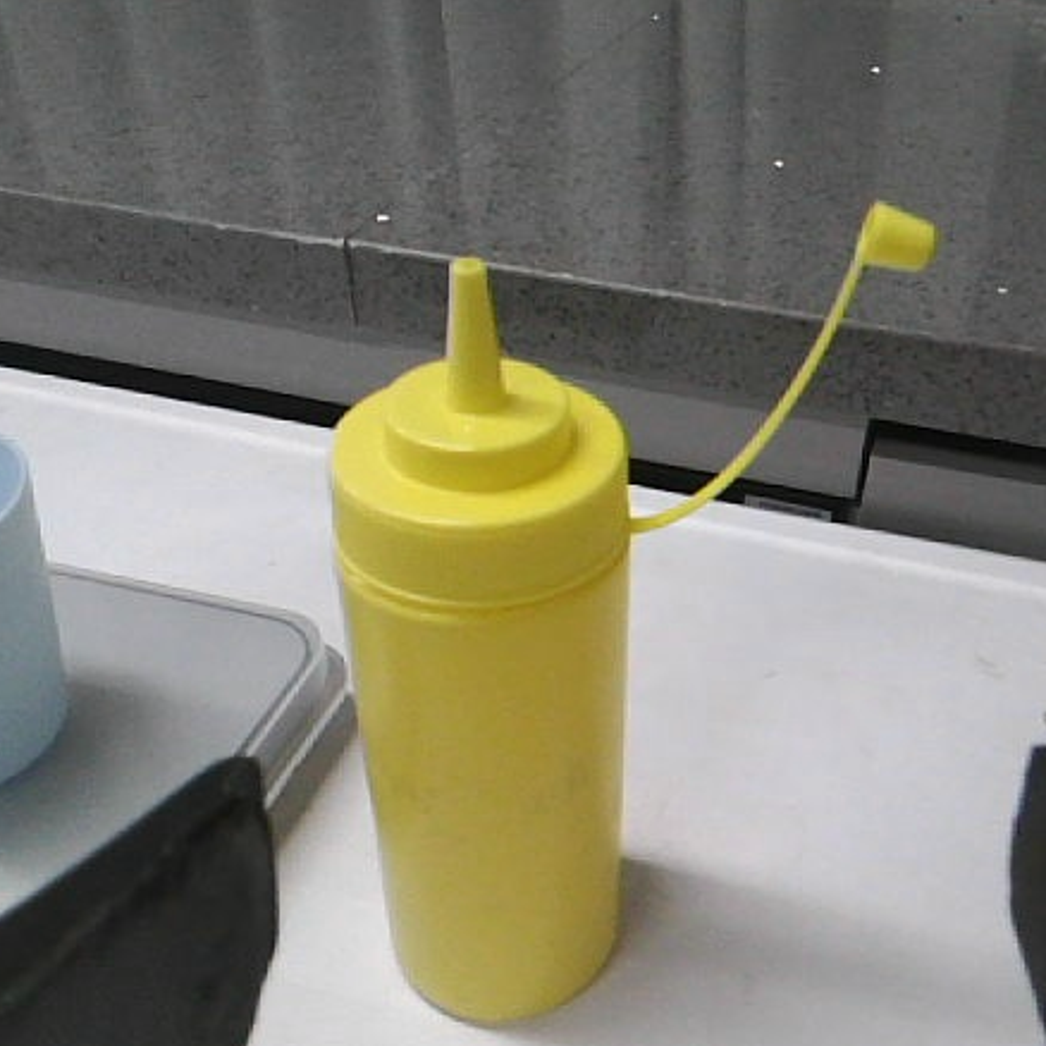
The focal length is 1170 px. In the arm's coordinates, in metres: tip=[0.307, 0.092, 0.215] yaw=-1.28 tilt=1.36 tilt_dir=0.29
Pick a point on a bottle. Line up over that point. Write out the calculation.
Bottle: pixel (483, 469)
Going straight down, the gripper lands: below the picture
Offset right in the picture ≈ -0.034 m
Offset up in the picture ≈ 0.109 m
Picture right, in the arm's axes = (cos(yaw), sin(yaw)) = (cos(-1.28), sin(-1.28)) = (0.287, -0.958)
Picture up, in the arm's axes = (-sin(yaw), cos(yaw)) = (0.958, 0.287)
Move = offset right × picture right + offset up × picture up = -0.034 × (0.287, -0.958) + 0.109 × (0.958, 0.287) = (0.095, 0.064) m
Target = tip + move = (0.307, 0.092) + (0.095, 0.064) = (0.402, 0.156) m
Length of the move = √(0.095² + 0.064²) = 0.115 m
Lined up already (within 0.02 m)? 0.115 ≥ 0.02, so no
